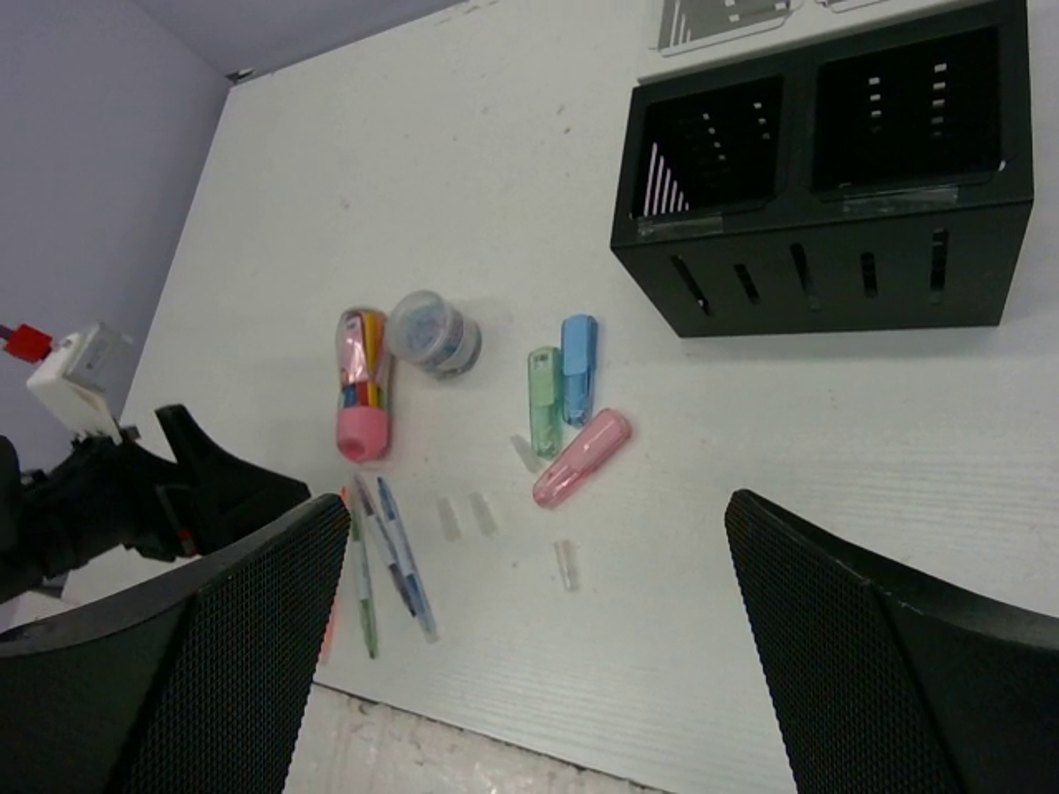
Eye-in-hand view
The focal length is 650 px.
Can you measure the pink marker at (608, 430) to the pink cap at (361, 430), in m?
0.209
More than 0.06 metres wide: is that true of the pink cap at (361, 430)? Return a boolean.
false
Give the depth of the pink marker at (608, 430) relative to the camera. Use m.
0.449
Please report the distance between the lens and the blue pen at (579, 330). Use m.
0.486
